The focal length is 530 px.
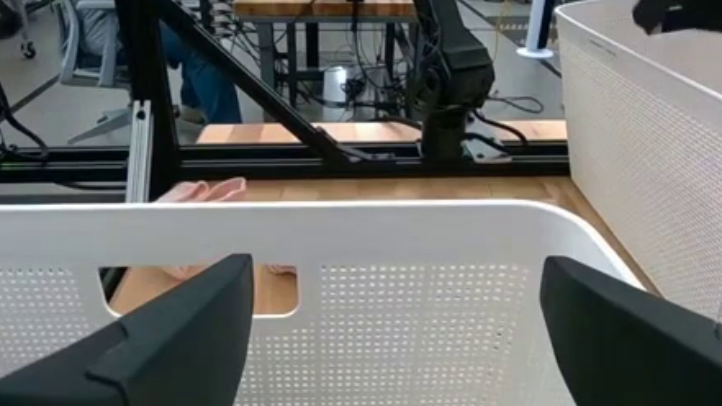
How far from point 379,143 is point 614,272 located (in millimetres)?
586

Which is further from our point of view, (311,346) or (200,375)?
(311,346)

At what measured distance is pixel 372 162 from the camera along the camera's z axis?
0.688 meters

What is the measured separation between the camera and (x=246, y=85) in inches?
24.69

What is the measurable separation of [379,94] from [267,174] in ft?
6.744

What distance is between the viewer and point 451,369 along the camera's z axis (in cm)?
23.8

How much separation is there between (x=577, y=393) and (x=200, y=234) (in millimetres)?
152

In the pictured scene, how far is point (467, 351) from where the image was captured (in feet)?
0.769

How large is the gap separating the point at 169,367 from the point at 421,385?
0.194 metres

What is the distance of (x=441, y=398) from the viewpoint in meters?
0.245

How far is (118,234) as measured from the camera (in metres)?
0.206

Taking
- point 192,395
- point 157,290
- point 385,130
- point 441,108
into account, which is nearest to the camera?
point 192,395

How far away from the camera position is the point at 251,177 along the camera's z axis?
690mm

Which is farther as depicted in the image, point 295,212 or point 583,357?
point 295,212

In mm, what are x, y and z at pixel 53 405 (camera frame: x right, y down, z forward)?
(-26, 17, 44)

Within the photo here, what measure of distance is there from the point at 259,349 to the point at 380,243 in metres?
0.073

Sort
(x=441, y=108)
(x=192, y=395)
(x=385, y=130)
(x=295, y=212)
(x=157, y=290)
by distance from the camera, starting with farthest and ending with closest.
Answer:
(x=385, y=130), (x=441, y=108), (x=157, y=290), (x=295, y=212), (x=192, y=395)

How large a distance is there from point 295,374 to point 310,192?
43.7cm

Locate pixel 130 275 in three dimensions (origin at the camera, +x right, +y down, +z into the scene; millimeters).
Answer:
(-226, 71, 516)

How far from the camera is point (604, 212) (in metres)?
0.591

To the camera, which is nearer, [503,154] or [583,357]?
[583,357]

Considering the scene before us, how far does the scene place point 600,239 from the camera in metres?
0.185

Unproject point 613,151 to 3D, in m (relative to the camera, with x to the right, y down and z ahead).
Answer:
(0.251, -0.051, 0.531)
